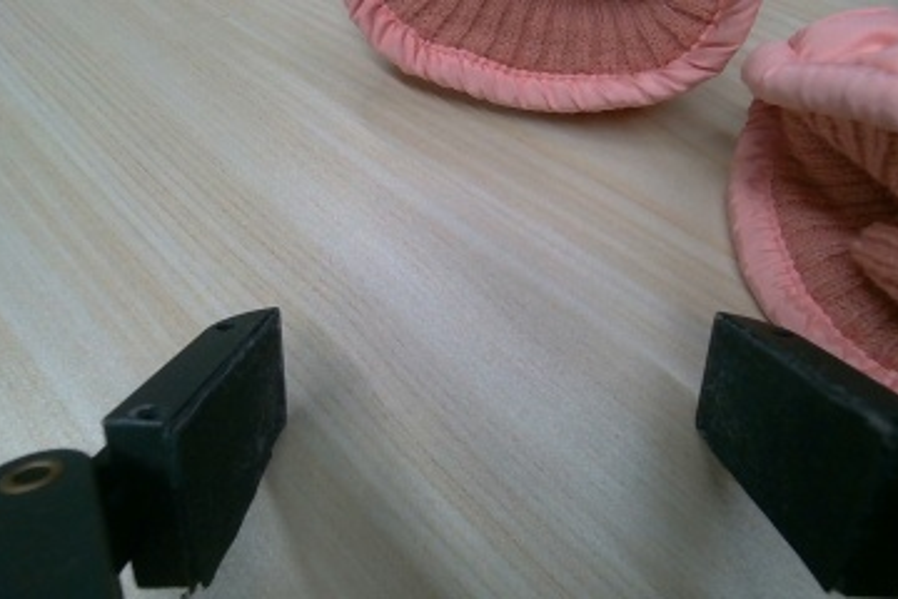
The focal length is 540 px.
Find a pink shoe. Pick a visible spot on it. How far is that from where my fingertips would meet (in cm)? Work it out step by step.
Where the fingertips would meet: pixel (480, 341), depth ~ 11.2 cm
Pink shoe: pixel (584, 56), depth ~ 12.8 cm
Ahead = object depth - fingertip depth = 12.8 - 11.2 = 1.6 cm
Right of the fingertips ~ 2.6 cm
Down from the fingertips ~ -6.6 cm
Total distance = sqrt(ahead**2 + right**2 + down**2) = sqrt(1.6**2 + 2.6**2 + (-6.6)**2) = 7.3 cm
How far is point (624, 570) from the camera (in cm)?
9.0
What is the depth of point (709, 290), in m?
0.115
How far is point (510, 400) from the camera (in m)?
0.104
